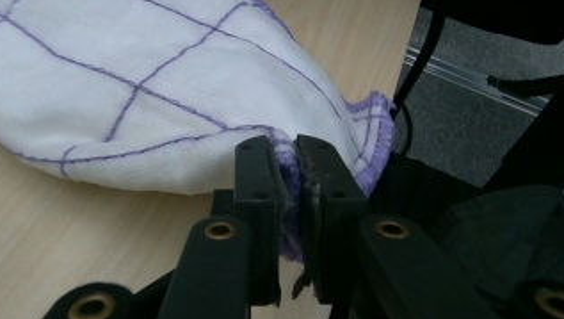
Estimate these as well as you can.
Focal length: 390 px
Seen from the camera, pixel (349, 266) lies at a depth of 8 cm.
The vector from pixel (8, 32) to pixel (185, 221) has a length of 10 cm.
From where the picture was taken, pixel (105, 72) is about 13 cm away.
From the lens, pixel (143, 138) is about 11 cm away.
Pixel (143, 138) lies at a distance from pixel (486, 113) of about 134 cm.
